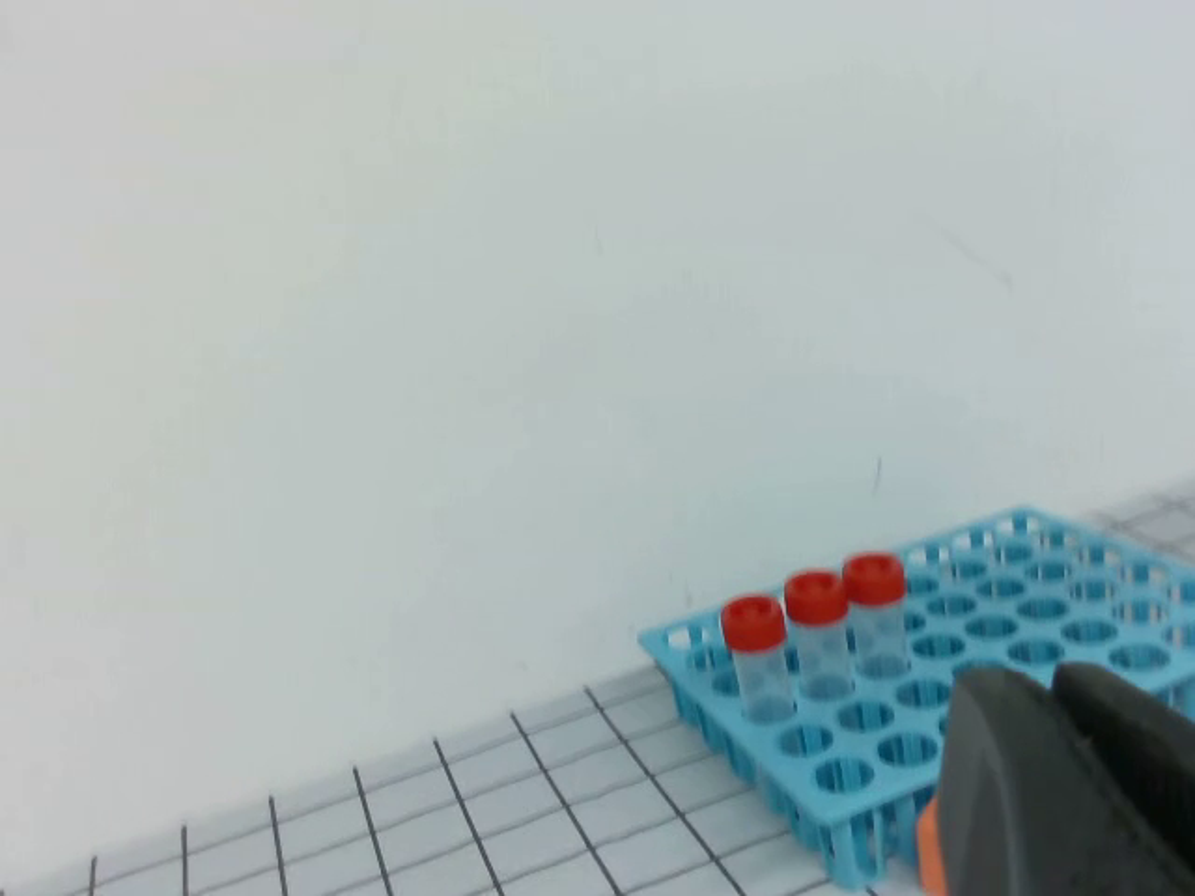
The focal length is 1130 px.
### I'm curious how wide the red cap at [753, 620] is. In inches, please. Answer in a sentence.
I'd put it at 1.1 inches.

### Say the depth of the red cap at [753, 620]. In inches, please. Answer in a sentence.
I'd say 19.9 inches.

